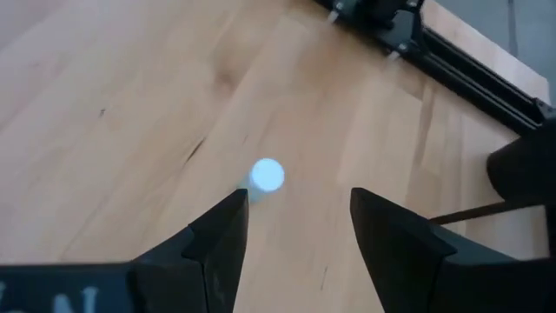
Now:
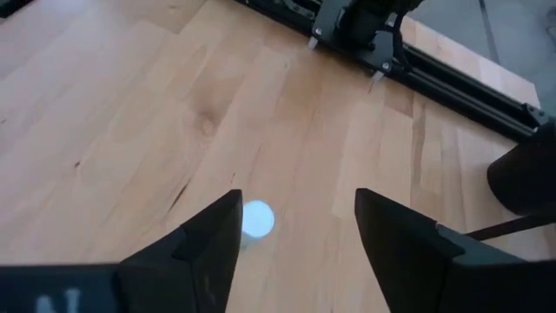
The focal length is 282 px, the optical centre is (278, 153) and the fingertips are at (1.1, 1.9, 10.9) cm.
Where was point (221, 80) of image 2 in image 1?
[241, 44]
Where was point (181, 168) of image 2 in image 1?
[197, 126]
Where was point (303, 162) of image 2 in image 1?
[313, 130]
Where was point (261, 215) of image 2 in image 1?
[272, 171]
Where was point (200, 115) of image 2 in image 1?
[218, 77]
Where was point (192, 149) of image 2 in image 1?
[209, 110]
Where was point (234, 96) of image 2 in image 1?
[251, 64]
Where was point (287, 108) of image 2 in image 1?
[302, 78]
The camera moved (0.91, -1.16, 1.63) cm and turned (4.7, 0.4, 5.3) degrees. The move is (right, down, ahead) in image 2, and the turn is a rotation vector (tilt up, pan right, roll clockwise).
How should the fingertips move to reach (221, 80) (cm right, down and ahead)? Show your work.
Same point in image 1: (241, 44)
Lens distortion: small
Corrected for the turn = (241, 44) rotated by (-4.7, -0.4, -5.3) degrees = (231, 74)
Shift in x = 231 - 221 = 10 px
Pixels from centre = 231 - 278 = -47 px
Depth = (focal length × move right - pixels from centre × move ahead) / shift = (282 × 0.91 - (-47) × 1.63) / 10 = (256.62 - (-76.61)) / 10 = 333.23 / 10 = 33.3 cm
Right of the camera = (x - centre x) × depth / focal length = (221 - 278) × 33.3 / 282 = -6.7 cm
Down from the camera = (y - centre y) × depth / focal length = (80 - 153) × 33.3 / 282 = -8.6 cm
From the fingertips = (right, down, depth) - fingertips = (-6.7, -8.6, 33.3) - (1.1, 1.9, 10.9) = (-7.8, -10.5, 22.4) cm
Between the fingers? no
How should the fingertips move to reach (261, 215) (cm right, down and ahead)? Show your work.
Same point in image 1: (272, 171)
Lens distortion: small
Corrected for the turn = (272, 171) rotated by (-4.7, -0.4, -5.3) degrees = (273, 195)
Shift in y = 195 - 215 = -20 px
Pixels from centre = 195 - 153 = 42 px
Depth = (focal length × move down - pixels from centre × move ahead) / shift = (282 × (-1.16) - 42 × 1.63) / (-20) = (-327.12 - 68.46) / (-20) = -395.58 / (-20) = 19.8 cm
Right of the camera = (x - centre x) × depth / focal length = (261 - 278) × 19.8 / 282 = -1.2 cm
Down from the camera = (y - centre y) × depth / focal length = (215 - 153) × 19.8 / 282 = 4.4 cm
From the fingertips = (right, down, depth) - fingertips = (-1.2, 4.4, 19.8) - (1.1, 1.9, 10.9) = (-2.3, 2.5, 8.9) cm
Between the fingers? no
